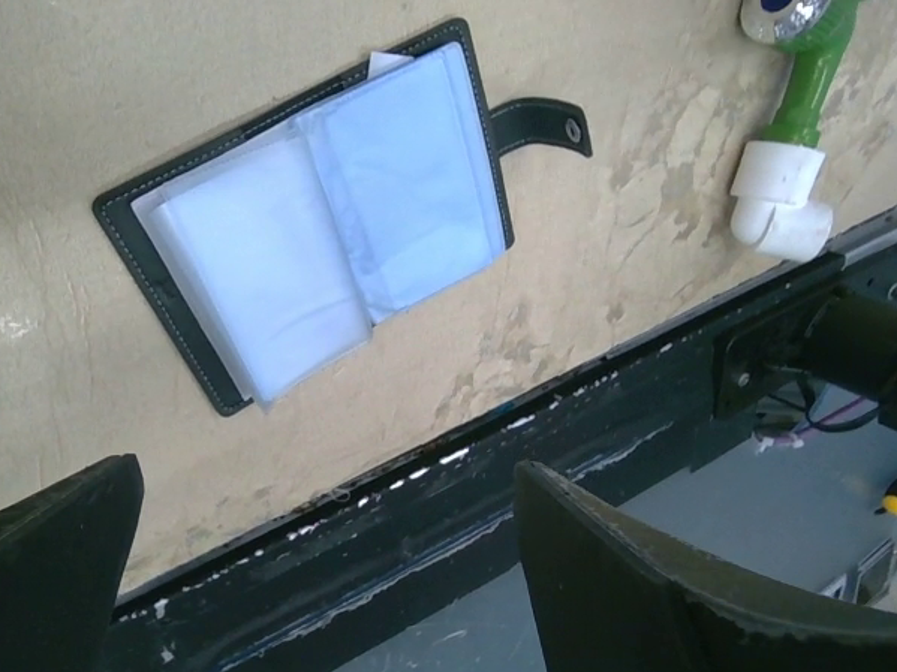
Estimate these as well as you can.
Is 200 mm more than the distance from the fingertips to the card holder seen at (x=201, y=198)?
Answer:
Yes
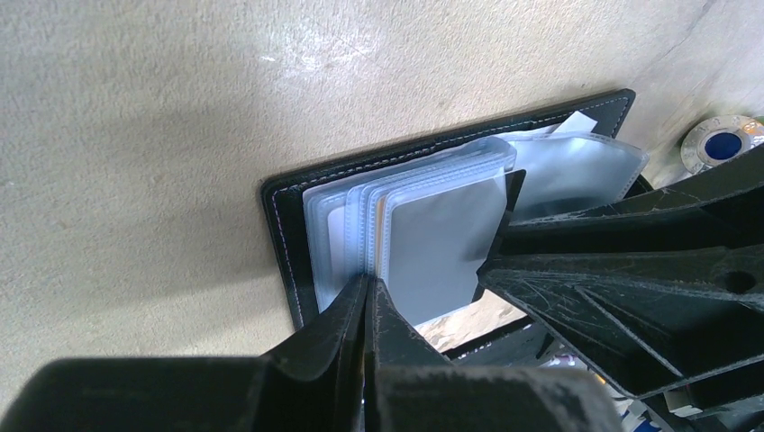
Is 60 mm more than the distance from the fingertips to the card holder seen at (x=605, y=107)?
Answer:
No
